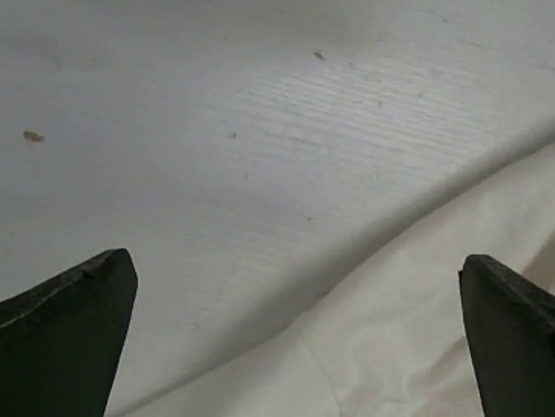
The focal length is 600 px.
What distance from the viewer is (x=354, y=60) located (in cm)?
21.0

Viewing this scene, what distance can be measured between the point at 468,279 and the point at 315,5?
10.8cm

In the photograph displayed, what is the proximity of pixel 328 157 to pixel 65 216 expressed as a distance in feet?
0.34

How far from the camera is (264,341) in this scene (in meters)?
0.28

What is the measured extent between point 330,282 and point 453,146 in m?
0.08

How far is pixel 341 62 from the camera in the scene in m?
0.21

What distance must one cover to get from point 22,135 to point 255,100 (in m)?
0.09

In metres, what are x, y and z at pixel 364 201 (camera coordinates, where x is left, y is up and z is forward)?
(-0.035, 0.003, 0.240)

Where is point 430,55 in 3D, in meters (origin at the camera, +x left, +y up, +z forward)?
(-0.054, 0.054, 0.210)

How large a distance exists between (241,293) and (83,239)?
6.8 centimetres

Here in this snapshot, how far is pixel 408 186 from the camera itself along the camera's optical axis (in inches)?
9.33

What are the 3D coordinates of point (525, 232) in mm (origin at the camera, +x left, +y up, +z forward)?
(-97, -9, 231)

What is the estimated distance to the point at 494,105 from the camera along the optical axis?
0.723 ft

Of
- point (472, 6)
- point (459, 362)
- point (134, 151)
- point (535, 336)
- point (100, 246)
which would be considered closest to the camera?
point (535, 336)

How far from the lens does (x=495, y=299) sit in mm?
118

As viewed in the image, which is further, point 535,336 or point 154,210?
point 154,210

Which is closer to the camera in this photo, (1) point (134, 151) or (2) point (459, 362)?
(1) point (134, 151)

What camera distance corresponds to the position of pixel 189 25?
20.2 centimetres

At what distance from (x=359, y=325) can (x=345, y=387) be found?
32mm

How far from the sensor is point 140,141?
0.22 m

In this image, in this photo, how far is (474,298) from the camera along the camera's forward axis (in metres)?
0.14

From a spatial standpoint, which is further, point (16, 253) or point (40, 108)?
point (16, 253)

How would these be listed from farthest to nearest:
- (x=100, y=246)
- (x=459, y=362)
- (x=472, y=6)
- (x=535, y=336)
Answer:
(x=459, y=362)
(x=100, y=246)
(x=472, y=6)
(x=535, y=336)
